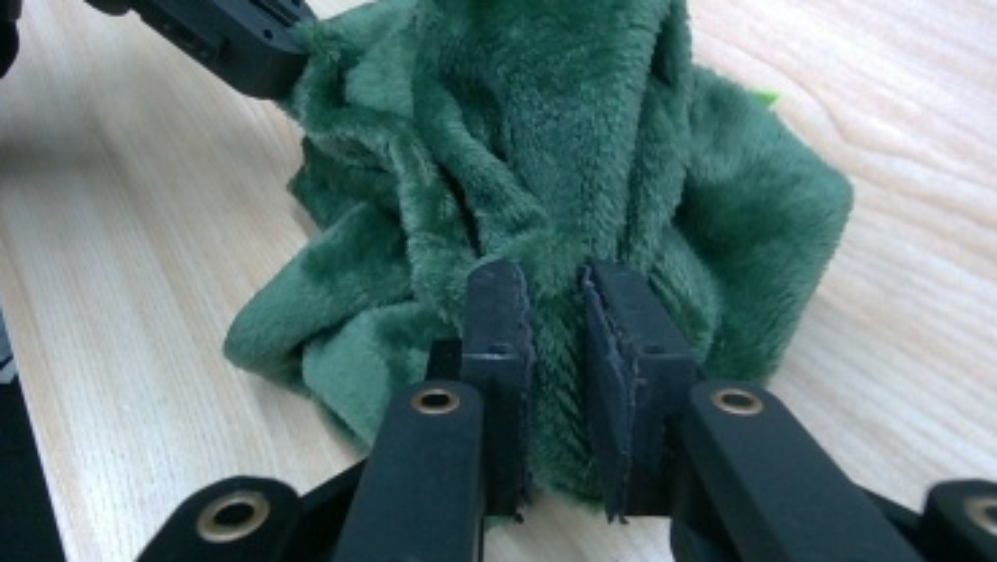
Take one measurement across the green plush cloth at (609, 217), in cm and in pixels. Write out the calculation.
Real size ≈ 13.4 cm
Edges: (307, 147), (823, 267)
Size in the image = √((823 − 307)² + (267 − 147)²) = 530 px
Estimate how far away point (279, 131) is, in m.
0.23
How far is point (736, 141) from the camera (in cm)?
12.5
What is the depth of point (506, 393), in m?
0.07
